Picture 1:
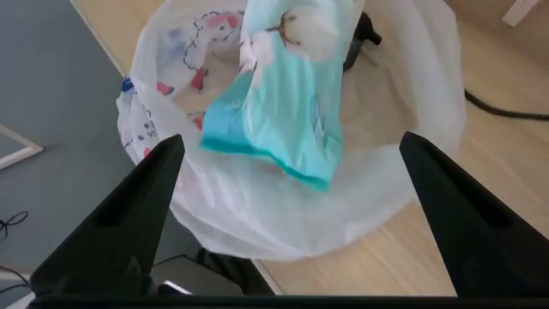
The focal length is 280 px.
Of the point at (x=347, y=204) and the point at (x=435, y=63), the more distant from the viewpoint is the point at (x=435, y=63).
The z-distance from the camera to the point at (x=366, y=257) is 0.241 m.
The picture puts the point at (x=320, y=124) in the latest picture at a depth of 0.171 m.
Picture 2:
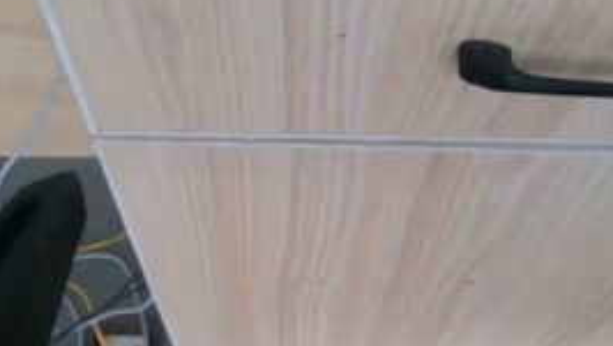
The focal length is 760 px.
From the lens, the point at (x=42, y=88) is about 1.041 m away.
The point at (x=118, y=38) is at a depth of 0.308 m.
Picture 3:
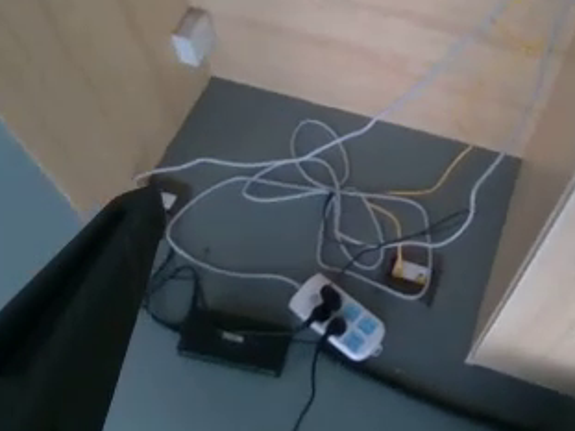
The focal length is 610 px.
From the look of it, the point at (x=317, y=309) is 1.056 m from the camera.
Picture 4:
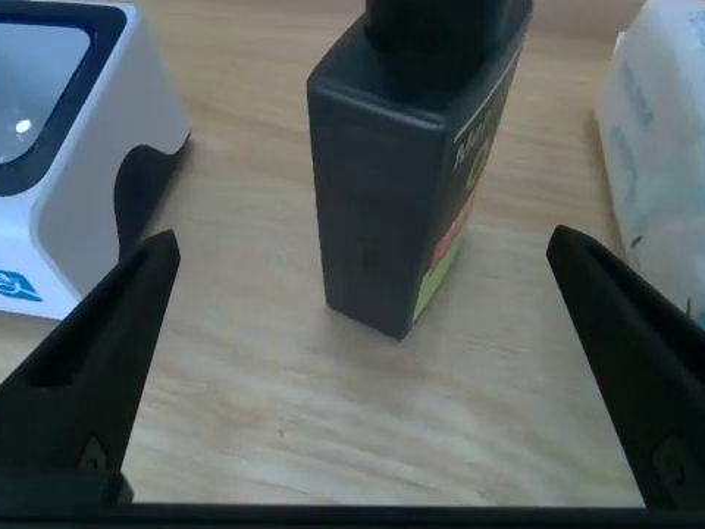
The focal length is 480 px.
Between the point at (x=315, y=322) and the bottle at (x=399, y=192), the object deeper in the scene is the point at (x=315, y=322).
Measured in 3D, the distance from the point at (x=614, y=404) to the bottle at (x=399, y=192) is 0.064 m.
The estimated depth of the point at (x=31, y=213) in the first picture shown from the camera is 1.138 m.
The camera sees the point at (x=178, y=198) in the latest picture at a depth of 0.227 m.
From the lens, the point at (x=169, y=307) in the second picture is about 0.548 m away.
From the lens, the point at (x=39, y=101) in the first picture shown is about 1.382 m away.
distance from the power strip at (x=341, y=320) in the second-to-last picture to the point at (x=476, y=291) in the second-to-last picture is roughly 0.247 m
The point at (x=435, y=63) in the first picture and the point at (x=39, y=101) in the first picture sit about 1.749 m from each other.
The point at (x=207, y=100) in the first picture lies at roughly 0.299 m from the camera.
